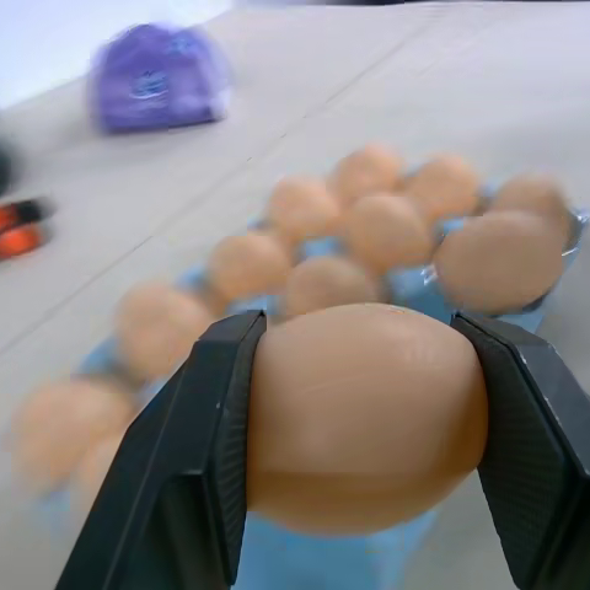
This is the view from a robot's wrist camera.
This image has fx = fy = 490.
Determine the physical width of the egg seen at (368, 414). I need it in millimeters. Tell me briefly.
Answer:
Maybe 40 mm.
